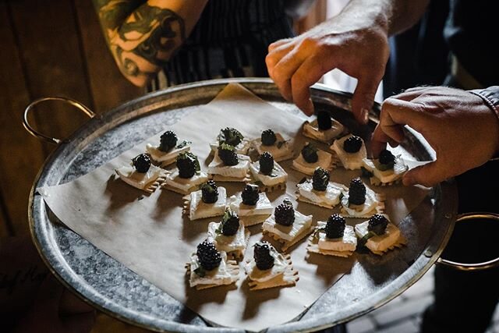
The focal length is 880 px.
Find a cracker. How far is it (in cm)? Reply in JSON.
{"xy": [229, 267], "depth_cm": 81.3}
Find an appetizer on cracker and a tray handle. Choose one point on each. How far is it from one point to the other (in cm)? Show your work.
Appetizer on cracker: pixel (142, 174), depth ≈ 91.9 cm
Tray handle: pixel (52, 98), depth ≈ 92.0 cm
Gap across the image ≈ 12.3 cm
Depth gap = 92.0 - 91.9 = 0.1 cm
Distance = √(gap across the image² + depth gap²) = √(12.3² + 0.1²) = 12.3 cm
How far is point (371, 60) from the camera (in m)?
0.946
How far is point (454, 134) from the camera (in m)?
0.833
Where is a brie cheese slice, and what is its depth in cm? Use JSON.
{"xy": [288, 229], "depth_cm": 84.6}
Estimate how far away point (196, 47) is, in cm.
111.1
